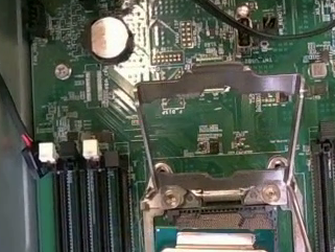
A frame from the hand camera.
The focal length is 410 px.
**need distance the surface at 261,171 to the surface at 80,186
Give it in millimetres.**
The 3D distance between the surface at 261,171 and the surface at 80,186 comes to 86 mm.

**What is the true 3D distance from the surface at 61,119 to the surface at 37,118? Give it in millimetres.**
Going straight from the surface at 61,119 to the surface at 37,118 covers 12 mm.

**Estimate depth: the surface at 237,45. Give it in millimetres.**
The depth at the surface at 237,45 is 188 mm.

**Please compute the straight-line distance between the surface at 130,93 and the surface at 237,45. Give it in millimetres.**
Straight-line distance, the surface at 130,93 to the surface at 237,45: 56 mm.

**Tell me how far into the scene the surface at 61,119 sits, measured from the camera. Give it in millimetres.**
The surface at 61,119 is at a depth of 207 mm.

